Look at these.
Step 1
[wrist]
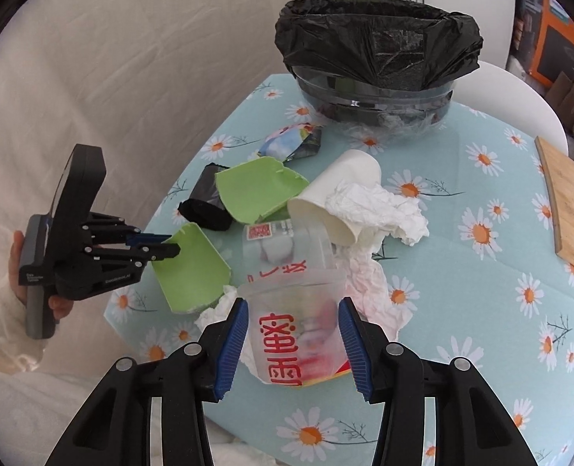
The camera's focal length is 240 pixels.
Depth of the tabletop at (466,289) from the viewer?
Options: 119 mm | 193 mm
193 mm
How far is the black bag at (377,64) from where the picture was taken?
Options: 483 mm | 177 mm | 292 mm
177 mm
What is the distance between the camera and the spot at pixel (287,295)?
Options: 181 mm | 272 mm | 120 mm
120 mm
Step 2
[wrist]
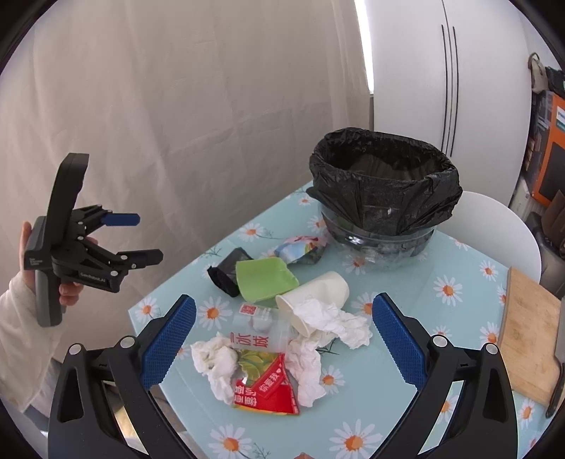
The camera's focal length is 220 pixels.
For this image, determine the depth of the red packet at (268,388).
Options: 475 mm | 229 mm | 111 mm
229 mm
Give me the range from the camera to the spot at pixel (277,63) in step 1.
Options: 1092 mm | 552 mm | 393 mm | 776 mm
776 mm
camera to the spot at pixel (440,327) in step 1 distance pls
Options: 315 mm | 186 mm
186 mm
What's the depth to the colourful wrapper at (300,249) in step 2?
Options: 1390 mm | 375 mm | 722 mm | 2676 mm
375 mm
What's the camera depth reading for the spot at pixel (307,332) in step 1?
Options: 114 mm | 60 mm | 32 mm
114 mm
